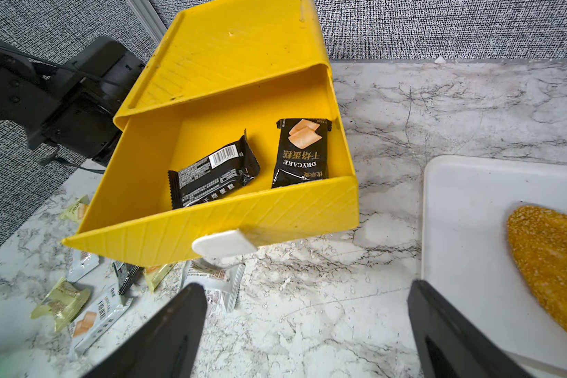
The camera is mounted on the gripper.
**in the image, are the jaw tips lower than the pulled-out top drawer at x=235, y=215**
Yes.

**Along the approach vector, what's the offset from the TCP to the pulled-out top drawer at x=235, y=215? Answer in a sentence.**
The approach-axis offset between the TCP and the pulled-out top drawer at x=235, y=215 is 2.0in.

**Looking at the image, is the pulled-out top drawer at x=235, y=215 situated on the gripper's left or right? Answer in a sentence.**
To line up with the pulled-out top drawer at x=235, y=215, the gripper must shift left.

